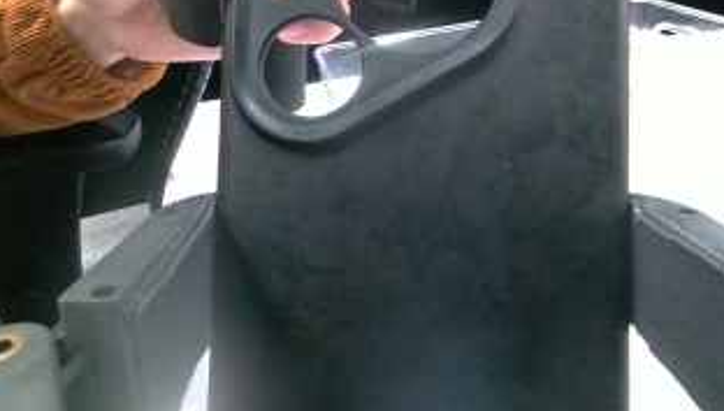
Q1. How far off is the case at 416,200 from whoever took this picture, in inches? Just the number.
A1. 3.1

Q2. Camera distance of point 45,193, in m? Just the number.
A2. 0.398

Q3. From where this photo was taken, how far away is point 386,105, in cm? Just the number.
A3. 7.7

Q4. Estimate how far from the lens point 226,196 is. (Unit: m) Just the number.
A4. 0.083

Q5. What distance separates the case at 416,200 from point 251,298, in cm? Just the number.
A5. 3.2

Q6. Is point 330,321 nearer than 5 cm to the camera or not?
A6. no

